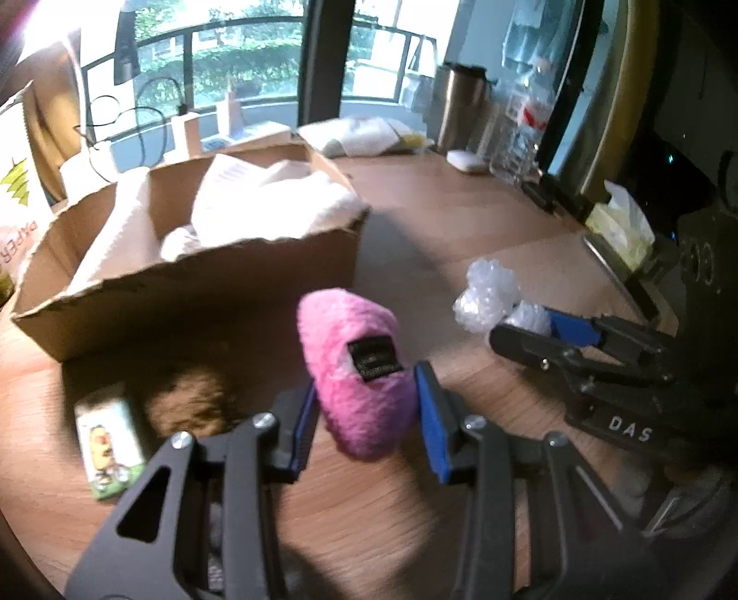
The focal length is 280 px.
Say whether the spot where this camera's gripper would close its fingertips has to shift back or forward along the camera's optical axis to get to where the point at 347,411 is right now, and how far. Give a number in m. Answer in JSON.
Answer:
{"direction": "back", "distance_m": 0.040}

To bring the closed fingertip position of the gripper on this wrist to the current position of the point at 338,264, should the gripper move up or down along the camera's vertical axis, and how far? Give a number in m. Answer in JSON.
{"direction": "up", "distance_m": 0.055}

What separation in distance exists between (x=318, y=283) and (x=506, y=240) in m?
0.22

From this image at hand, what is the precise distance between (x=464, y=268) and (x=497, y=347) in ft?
0.36

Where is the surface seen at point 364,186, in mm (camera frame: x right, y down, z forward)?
(-3, -129, 311)

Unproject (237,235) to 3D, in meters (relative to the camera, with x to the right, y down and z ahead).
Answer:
(-0.084, -0.041, 0.169)

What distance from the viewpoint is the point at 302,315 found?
11.6 centimetres

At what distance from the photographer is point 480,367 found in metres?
0.18

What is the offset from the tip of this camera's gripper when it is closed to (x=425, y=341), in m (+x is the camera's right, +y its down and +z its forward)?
(0.040, -0.005, 0.057)

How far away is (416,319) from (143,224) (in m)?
0.22

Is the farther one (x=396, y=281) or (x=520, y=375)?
(x=396, y=281)

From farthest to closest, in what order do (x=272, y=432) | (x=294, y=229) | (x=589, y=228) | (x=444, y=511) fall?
(x=589, y=228)
(x=294, y=229)
(x=444, y=511)
(x=272, y=432)

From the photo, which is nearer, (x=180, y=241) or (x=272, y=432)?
(x=272, y=432)

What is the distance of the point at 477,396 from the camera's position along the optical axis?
16.4cm

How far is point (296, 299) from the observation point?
0.602 ft

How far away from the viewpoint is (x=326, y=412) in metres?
0.10

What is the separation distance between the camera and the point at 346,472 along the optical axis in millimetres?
127

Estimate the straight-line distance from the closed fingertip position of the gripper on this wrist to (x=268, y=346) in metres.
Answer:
0.07

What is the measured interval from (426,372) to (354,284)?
115 millimetres

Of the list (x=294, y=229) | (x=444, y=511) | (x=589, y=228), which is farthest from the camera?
(x=589, y=228)

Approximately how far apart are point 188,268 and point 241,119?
0.35m

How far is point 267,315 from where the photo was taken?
18.0 cm

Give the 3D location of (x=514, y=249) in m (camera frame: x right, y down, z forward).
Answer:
(0.159, -0.052, 0.273)

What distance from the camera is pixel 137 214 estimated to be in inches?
5.96

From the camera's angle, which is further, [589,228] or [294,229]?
[589,228]

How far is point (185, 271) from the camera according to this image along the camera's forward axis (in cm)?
11.9

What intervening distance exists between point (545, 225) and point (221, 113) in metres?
0.49
